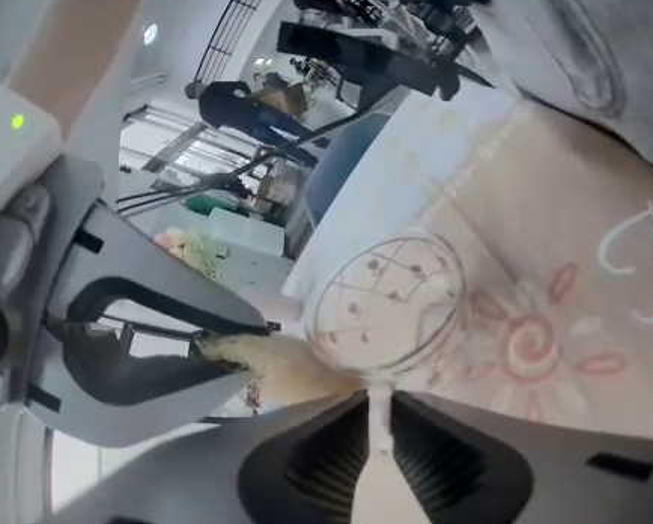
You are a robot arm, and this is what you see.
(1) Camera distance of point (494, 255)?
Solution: 15.5 cm.
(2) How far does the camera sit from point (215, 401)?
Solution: 9.8 cm.
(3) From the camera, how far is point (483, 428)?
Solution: 4.7 cm.
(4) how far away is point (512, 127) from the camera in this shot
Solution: 17.7 cm.
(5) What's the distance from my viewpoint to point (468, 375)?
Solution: 13.6 cm.
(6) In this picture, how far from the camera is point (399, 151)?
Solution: 37.9 cm.
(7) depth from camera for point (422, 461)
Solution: 6.4 cm.
